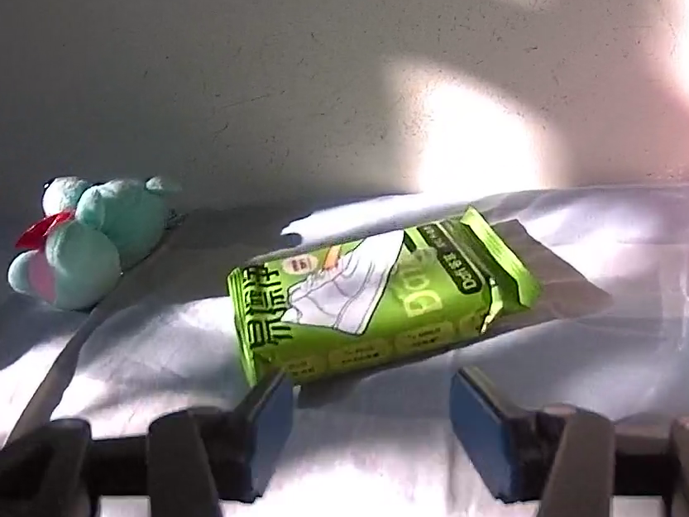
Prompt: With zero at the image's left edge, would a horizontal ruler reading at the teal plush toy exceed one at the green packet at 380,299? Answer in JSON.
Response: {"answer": "no"}

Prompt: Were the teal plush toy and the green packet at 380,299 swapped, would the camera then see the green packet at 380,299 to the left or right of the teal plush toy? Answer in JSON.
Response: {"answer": "left"}

